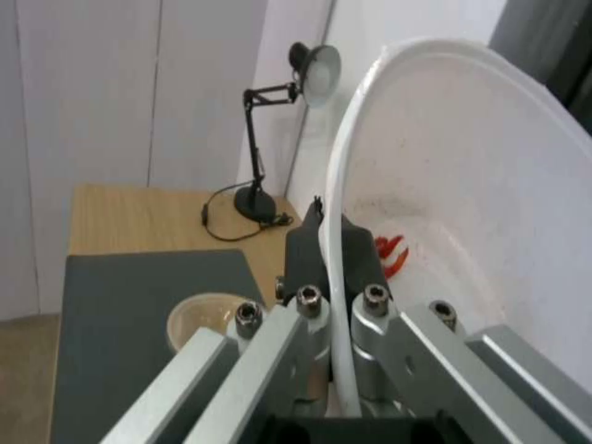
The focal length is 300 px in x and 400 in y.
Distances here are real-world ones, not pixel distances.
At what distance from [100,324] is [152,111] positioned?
2.727ft

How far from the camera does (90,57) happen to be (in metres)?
1.040

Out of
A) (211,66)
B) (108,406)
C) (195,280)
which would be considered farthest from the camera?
(211,66)

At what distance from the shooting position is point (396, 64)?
0.141m

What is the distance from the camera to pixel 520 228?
183 mm

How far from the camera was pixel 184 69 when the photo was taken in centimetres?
119.0

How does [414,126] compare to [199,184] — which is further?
[199,184]

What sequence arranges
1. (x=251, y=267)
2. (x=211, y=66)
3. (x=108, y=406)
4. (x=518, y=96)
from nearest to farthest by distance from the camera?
(x=518, y=96), (x=108, y=406), (x=251, y=267), (x=211, y=66)

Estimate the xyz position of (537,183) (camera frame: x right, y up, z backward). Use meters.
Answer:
(0.142, 0.016, -0.174)

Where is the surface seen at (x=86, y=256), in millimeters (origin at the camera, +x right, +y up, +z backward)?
(-463, -60, -654)

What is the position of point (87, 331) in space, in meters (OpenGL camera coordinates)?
(-0.382, -0.153, -0.542)

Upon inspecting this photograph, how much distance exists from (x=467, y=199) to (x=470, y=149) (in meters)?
0.026

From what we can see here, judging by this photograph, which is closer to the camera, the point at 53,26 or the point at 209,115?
the point at 53,26

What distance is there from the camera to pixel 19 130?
3.397ft

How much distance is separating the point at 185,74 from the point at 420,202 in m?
1.214

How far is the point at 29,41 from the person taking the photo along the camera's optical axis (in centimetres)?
95.5

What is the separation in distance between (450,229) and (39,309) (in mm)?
1700

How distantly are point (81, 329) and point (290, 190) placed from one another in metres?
0.759

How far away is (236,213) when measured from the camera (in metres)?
0.969

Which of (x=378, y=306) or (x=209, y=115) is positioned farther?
(x=209, y=115)

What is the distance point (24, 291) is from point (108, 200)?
2.694 ft

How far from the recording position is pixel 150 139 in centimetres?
124.1

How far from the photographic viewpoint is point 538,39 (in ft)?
1.997
